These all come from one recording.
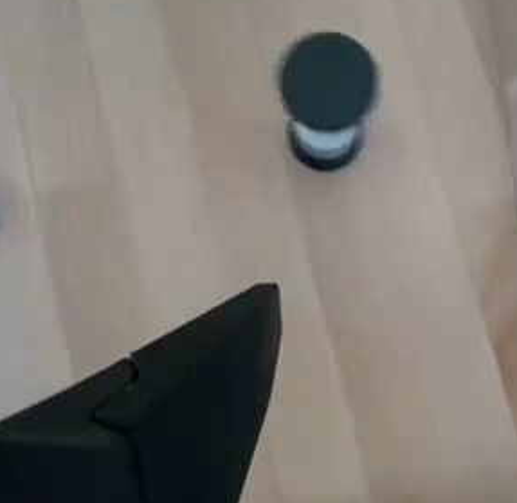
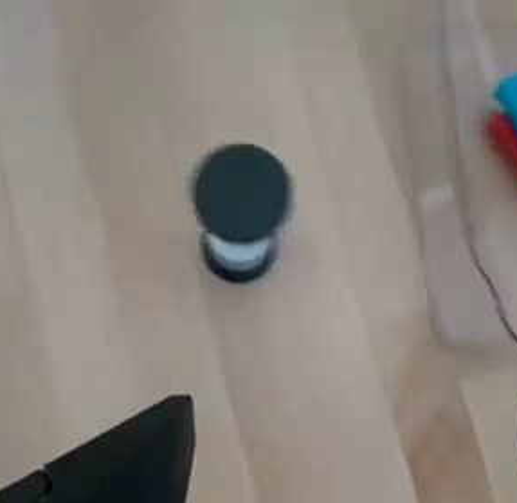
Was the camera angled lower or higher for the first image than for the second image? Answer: lower
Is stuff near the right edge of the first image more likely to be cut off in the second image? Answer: no
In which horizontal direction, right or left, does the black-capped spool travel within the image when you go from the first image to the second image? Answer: left
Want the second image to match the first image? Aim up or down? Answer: down
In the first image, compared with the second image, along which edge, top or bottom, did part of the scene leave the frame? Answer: top
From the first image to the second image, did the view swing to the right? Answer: yes
